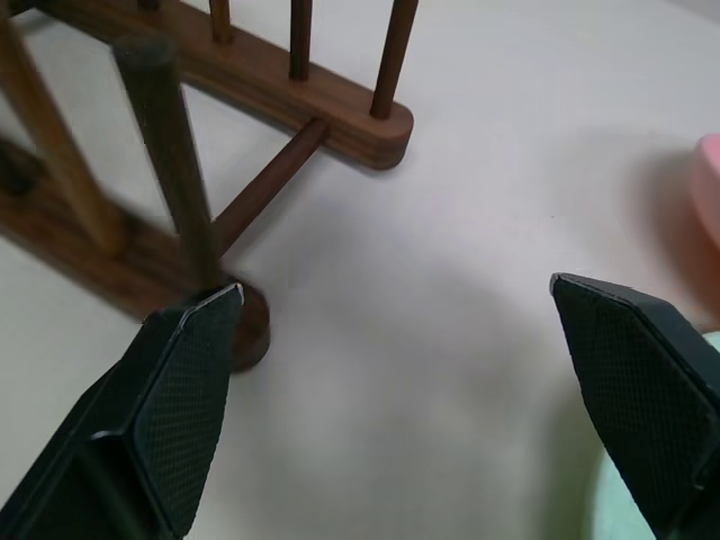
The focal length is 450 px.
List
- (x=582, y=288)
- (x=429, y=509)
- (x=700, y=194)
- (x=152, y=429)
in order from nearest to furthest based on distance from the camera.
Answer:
(x=152, y=429) → (x=582, y=288) → (x=429, y=509) → (x=700, y=194)

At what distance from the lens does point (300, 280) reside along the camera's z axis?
0.542 feet

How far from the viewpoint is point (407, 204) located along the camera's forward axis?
0.647 feet

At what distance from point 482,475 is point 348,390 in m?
0.05

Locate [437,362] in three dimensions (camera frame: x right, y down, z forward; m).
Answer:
(0.029, 0.032, 0.155)

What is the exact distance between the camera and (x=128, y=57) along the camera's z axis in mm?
63

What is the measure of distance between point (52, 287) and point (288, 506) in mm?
105

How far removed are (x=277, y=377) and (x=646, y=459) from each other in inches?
4.03

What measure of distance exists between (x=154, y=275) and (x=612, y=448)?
131 mm

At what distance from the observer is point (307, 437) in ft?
0.44

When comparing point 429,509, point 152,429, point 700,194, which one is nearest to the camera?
point 152,429

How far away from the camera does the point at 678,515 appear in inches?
2.49

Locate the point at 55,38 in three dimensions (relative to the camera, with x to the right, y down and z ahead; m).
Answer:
(-0.144, -0.112, 0.213)

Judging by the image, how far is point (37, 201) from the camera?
15.1 cm

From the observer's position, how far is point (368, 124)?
7.49 inches

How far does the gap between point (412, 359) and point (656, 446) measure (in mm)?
91

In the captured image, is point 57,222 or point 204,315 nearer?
point 204,315

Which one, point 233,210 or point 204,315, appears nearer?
point 204,315

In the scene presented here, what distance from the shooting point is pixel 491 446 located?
0.466ft

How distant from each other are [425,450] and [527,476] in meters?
0.03

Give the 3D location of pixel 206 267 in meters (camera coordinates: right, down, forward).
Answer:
(-0.035, -0.001, 0.105)

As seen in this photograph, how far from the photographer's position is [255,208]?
0.16m

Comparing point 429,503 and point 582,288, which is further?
point 429,503
